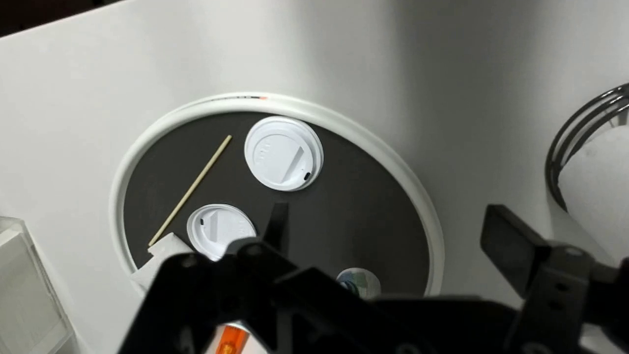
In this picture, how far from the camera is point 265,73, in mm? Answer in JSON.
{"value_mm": 389}
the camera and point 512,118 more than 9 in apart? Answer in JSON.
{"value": true}
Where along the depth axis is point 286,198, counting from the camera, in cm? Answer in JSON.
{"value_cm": 44.1}
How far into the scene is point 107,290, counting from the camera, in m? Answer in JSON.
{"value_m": 0.620}
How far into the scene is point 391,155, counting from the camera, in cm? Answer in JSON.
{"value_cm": 39.5}
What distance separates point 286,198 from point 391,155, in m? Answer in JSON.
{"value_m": 0.137}
